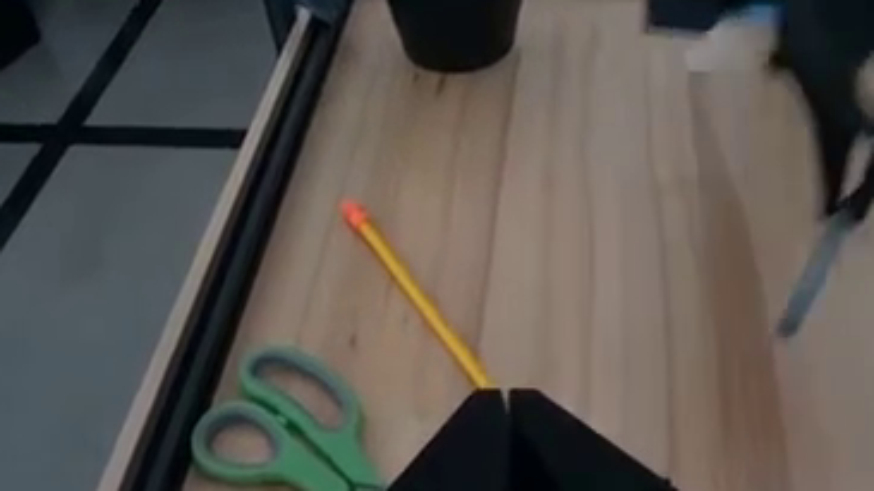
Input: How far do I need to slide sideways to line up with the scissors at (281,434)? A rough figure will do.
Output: 89 mm to the left.
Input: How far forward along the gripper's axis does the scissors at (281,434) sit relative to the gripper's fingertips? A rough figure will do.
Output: 221 mm.
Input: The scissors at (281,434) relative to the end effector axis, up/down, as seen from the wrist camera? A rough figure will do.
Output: 128 mm down.
